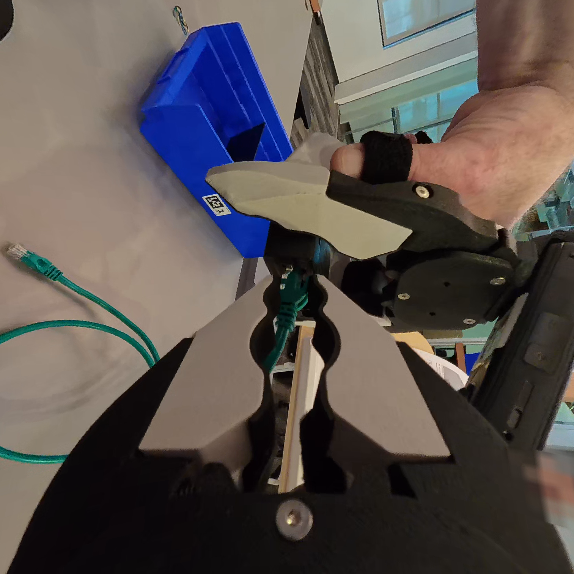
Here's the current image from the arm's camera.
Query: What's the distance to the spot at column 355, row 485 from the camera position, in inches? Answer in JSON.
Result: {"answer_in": 2.1}
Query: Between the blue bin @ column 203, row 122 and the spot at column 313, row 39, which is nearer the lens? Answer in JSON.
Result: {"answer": "blue bin @ column 203, row 122"}
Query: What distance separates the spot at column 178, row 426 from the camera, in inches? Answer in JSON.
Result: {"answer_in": 2.6}
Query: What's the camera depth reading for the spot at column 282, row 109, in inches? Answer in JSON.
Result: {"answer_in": 40.0}
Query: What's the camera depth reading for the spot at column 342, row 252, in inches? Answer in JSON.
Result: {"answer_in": 5.8}
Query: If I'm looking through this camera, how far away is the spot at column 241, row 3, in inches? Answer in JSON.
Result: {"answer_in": 32.9}
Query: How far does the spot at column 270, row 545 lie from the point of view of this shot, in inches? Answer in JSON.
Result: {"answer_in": 1.7}
